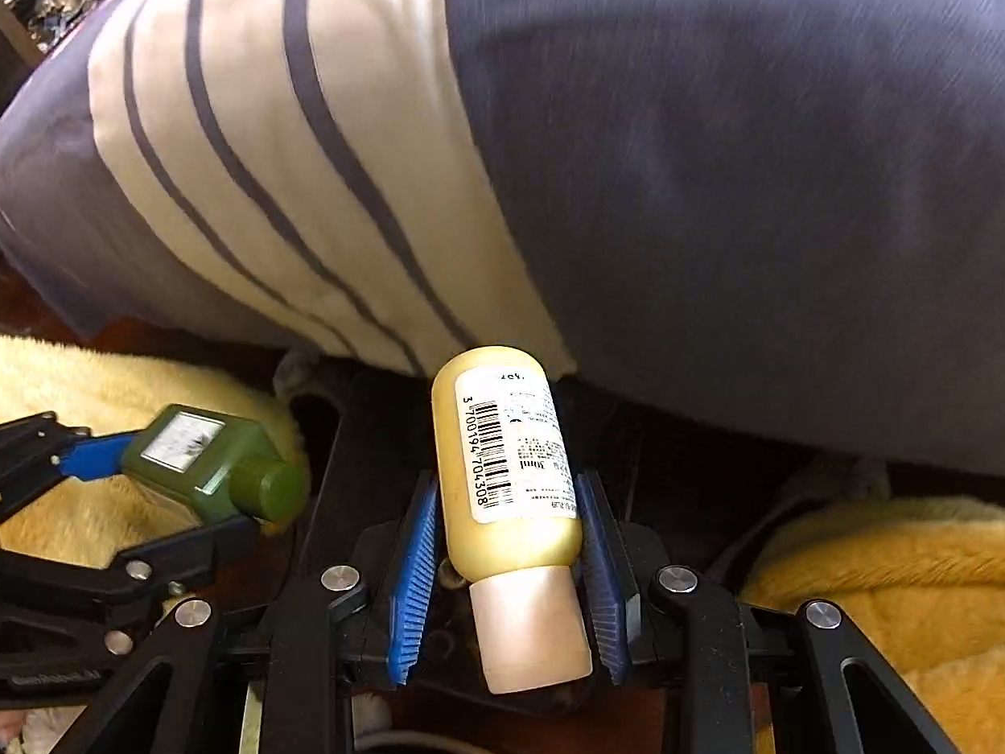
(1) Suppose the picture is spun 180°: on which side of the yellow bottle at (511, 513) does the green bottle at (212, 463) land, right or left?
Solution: right
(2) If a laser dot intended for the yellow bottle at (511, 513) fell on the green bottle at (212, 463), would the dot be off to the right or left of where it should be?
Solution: left
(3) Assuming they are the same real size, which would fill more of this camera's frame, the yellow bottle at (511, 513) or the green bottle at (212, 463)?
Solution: the yellow bottle
